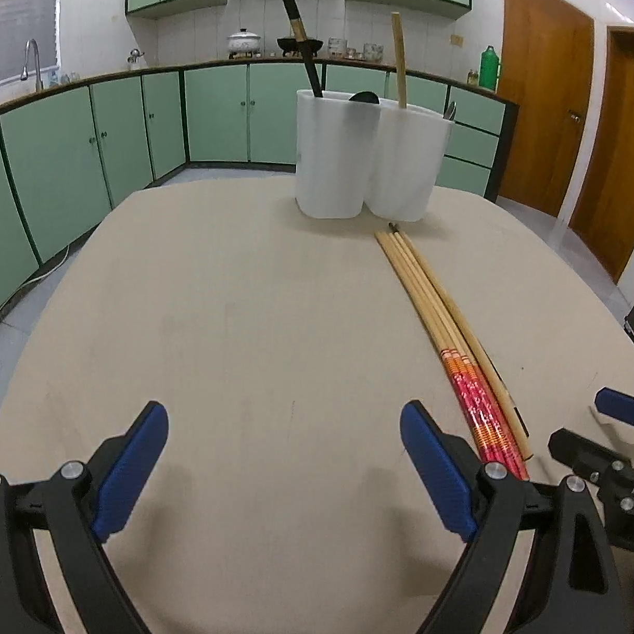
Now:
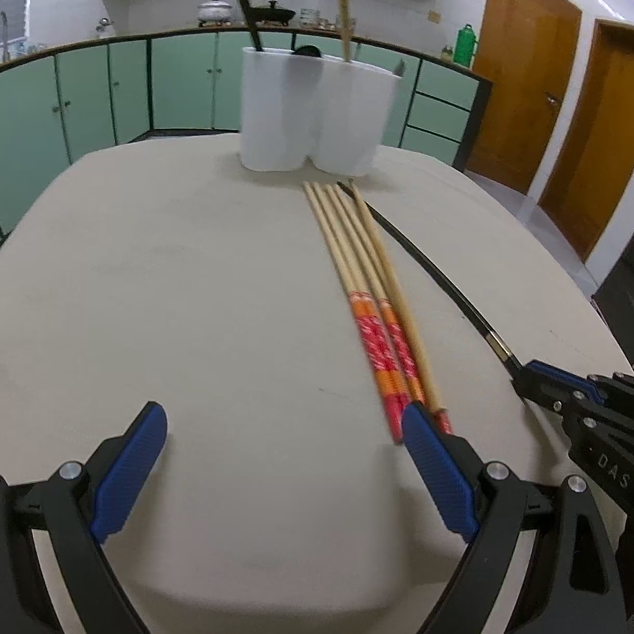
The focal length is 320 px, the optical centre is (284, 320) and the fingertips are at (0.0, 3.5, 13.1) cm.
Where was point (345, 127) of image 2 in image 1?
[401, 173]
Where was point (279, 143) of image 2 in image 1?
[339, 191]
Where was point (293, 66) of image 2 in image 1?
[351, 113]
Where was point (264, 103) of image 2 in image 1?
[324, 151]
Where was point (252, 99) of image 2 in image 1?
[310, 145]
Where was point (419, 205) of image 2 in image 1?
[473, 251]
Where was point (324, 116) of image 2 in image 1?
[380, 162]
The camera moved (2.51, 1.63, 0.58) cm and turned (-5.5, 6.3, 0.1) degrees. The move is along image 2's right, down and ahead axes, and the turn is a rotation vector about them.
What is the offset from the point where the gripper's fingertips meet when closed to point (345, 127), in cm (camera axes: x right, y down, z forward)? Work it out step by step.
Same point in image 1: (401, 173)
Lens distortion: too large to triangulate
Depth ≈ 26.4 cm
Right of the camera ≈ 5.8 cm
Down from the camera ≈ -18.7 cm
Offset = (right, down, depth) − fingertips = (5.8, -18.7, 26.4) − (0.0, 3.5, 13.1) = (5.8, -22.2, 13.3) cm
Between the fingers? no
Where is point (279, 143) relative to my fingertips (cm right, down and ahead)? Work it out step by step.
Same point in image 1: (339, 191)
Lens distortion: too large to triangulate
Depth ≈ 26.8 cm
Right of the camera ≈ -0.5 cm
Down from the camera ≈ -16.6 cm
Offset = (right, down, depth) − fingertips = (-0.5, -16.6, 26.8) − (0.0, 3.5, 13.1) = (-0.5, -20.1, 13.7) cm
Between the fingers? no
